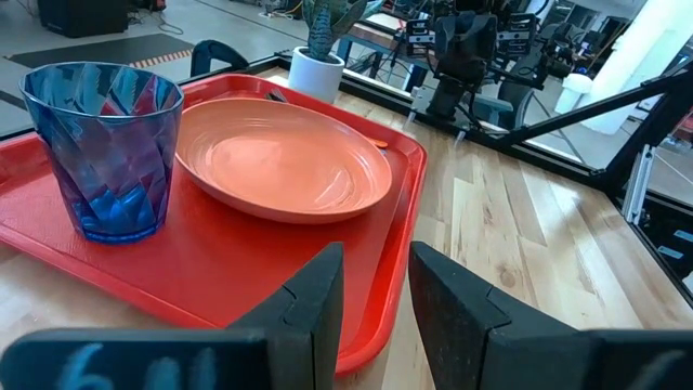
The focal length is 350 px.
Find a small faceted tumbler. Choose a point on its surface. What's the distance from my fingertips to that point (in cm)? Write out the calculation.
Where the fingertips would meet: at (381, 259), depth: about 11.0 cm
Small faceted tumbler: at (104, 107), depth: about 26.0 cm
Ahead = object depth - fingertip depth = 26.0 - 11.0 = 15.0 cm
Right of the fingertips: about -19.4 cm
Down from the fingertips: about -8.7 cm
Total distance = sqrt(ahead^2 + right^2 + down^2) = sqrt(15.0^2 + (-19.4)^2 + (-8.7)^2) = 26.0 cm
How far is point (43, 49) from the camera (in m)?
2.467
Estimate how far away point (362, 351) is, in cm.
22.8
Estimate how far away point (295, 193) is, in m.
0.379
